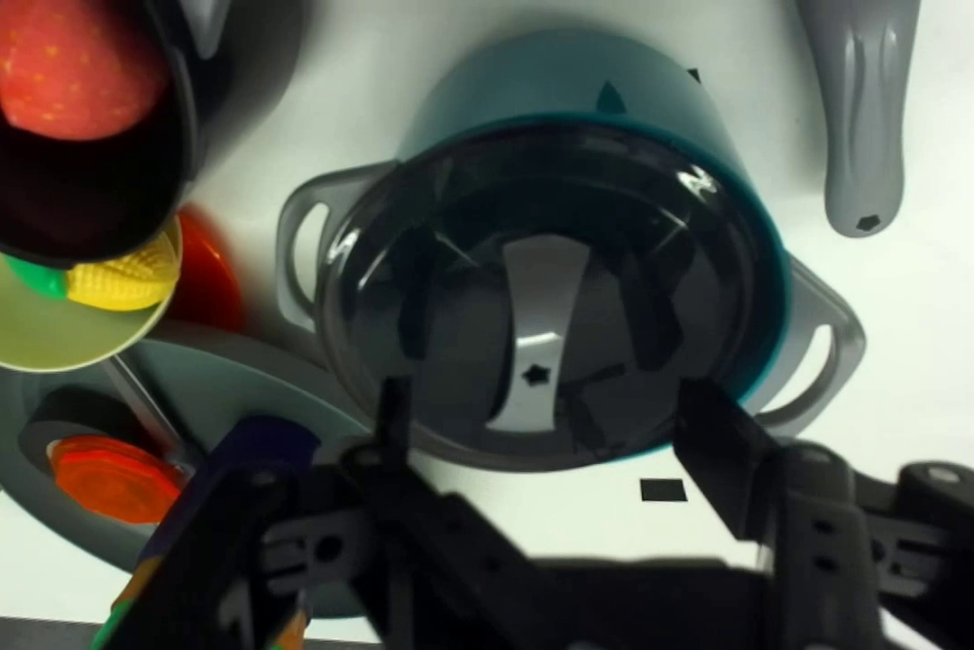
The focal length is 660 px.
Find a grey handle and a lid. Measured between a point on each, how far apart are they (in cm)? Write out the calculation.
Grey handle: at (860, 30), depth ≈ 16.8 cm
Lid: at (552, 276), depth ≈ 15.1 cm
Gap in the image plane ≈ 10.4 cm
Depth gap = 16.8 − 15.1 = 1.7 cm
Total distance = √(gap in the image plane² + depth gap²) = √(10.4² + 1.7²) = 10.5 cm
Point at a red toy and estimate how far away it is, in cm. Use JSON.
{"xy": [78, 73], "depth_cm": 18.1}
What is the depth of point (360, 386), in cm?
18.4
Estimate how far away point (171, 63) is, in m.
0.13
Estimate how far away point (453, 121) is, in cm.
14.9
